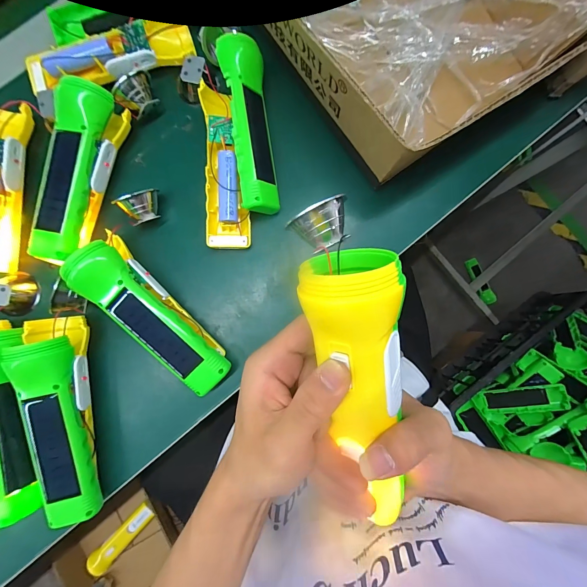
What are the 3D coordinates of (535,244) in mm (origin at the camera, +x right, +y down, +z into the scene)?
(873, -176, 1101)

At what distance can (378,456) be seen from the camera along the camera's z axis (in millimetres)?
145

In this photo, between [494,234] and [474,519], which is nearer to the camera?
[474,519]

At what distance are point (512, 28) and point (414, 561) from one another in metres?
0.447

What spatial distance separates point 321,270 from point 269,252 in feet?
0.543

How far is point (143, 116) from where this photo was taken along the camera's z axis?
30.7 centimetres

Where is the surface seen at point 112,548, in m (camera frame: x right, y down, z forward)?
(-0.418, 0.588, 0.704)

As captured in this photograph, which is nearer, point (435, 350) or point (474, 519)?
point (474, 519)

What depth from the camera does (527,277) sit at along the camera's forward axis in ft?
3.616

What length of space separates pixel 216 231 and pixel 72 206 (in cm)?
12.7

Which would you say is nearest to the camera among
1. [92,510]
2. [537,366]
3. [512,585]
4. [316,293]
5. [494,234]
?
[316,293]

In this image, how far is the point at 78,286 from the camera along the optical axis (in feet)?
0.843

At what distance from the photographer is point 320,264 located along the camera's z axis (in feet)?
0.541

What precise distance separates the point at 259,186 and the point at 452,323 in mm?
1045

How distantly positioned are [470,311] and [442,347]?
162 millimetres

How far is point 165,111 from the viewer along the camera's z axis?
32.0 centimetres

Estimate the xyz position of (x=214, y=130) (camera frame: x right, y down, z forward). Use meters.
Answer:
(-0.075, -0.155, 0.289)

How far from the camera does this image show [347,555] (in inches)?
8.22

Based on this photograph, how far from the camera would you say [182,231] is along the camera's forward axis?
0.316 m

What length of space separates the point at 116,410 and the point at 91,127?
269 mm

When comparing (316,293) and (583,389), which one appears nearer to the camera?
(316,293)

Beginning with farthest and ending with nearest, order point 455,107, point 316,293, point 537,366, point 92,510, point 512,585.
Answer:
point 537,366, point 455,107, point 92,510, point 512,585, point 316,293

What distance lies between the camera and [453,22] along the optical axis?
0.293 m
